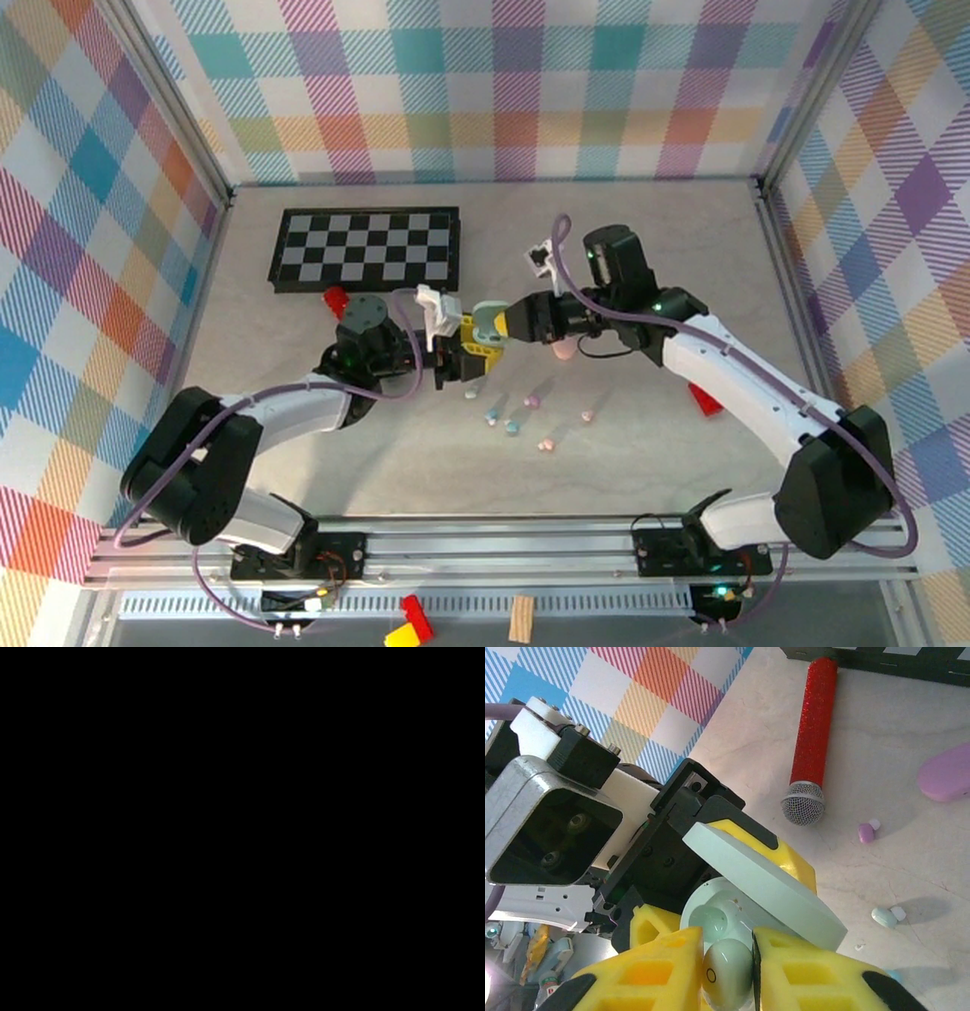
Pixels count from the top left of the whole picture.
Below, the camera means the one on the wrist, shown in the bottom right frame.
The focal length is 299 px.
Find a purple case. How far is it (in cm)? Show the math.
Pixel: (946, 774)
Endpoints: (943, 752), (943, 802)
Apparent size = 802 − 752 = 50 px
Real size ≈ 4.4 cm
Distance from the camera = focal length × real size / apparent size = 299 × 4.4 / 50 = 26.3 cm
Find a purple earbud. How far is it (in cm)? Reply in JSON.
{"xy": [866, 831], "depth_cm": 30.1}
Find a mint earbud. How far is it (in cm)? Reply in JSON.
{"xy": [727, 969], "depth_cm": 8.1}
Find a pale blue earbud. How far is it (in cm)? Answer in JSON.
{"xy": [886, 915], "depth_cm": 26.7}
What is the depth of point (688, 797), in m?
0.143
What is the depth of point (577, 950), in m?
0.791
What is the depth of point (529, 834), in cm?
9.9
